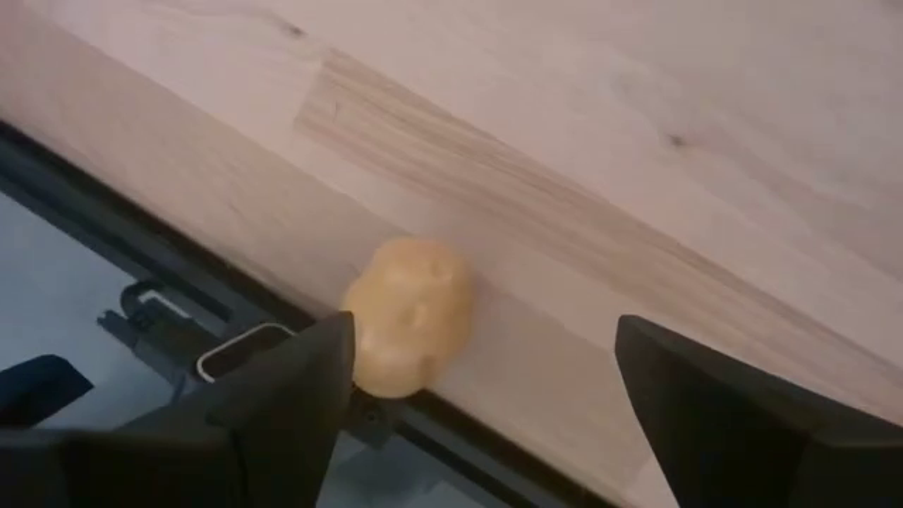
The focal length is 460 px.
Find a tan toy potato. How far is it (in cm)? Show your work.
Pixel: (409, 298)
Edge pixels: (398, 238), (421, 389)
Size in the image = √((421 - 398)² + (389 - 238)²) = 153 px
Actual size ≈ 5.1 cm
Distance from the camera = focal length × actual size / size in the image = 460 × 5.1 / 153 = 15.3 cm
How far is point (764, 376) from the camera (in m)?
0.070
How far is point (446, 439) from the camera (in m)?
0.181
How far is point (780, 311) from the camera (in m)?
0.160
